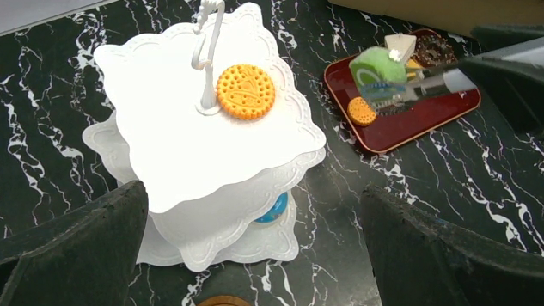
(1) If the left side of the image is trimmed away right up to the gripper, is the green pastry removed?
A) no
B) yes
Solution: A) no
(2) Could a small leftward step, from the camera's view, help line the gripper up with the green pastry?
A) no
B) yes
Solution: A) no
